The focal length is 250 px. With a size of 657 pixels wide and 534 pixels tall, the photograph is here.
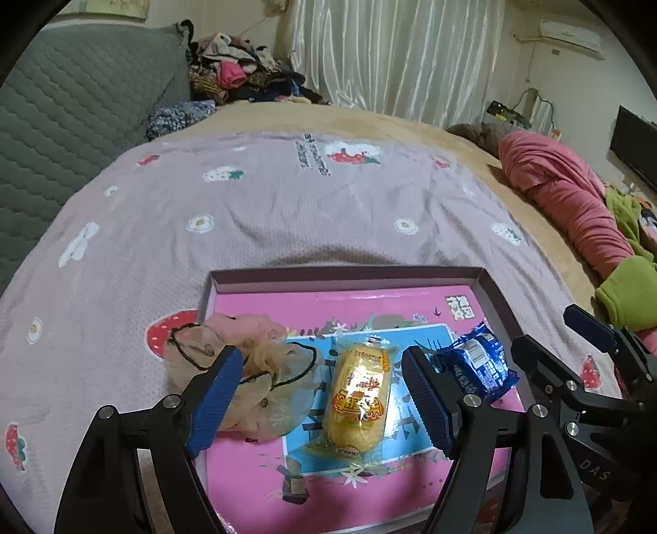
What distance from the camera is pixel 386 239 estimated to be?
308 millimetres

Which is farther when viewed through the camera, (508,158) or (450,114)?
(450,114)

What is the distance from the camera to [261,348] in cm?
16.9

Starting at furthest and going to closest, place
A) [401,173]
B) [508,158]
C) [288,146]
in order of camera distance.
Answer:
[508,158] → [288,146] → [401,173]

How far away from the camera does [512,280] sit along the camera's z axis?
0.30 metres

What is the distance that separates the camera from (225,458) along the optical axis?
0.451 ft

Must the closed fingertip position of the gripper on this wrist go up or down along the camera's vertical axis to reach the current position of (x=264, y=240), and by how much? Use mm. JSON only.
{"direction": "up", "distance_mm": 80}

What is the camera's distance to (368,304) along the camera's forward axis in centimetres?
24.5

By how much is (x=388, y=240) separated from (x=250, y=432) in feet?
0.85

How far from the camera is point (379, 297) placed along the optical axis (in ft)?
0.83

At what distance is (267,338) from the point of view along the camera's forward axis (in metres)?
0.17

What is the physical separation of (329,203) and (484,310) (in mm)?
250

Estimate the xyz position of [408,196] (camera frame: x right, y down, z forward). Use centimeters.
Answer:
(14.3, -14.5, 39.9)

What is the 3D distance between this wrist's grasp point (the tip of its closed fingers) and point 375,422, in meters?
0.07

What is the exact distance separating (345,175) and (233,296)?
309 millimetres

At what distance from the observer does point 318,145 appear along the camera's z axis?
0.54 meters

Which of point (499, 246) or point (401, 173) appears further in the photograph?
point (401, 173)

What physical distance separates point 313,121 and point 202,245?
76.1 cm

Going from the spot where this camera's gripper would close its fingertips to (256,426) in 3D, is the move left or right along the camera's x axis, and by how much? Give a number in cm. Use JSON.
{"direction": "left", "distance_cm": 4.2}

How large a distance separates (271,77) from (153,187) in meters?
1.39

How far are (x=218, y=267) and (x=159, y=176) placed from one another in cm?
29.0

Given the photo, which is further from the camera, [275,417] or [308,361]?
[308,361]

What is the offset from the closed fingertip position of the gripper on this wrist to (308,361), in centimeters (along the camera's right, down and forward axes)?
(-1.1, 2.3, 4.7)

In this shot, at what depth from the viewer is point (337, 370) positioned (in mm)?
174

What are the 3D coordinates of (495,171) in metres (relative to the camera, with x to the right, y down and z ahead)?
(0.652, -0.420, 0.737)

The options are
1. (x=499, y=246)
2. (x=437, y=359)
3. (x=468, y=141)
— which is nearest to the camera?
(x=437, y=359)

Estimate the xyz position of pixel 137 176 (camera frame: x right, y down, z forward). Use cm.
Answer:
(-36.8, -20.6, 36.8)
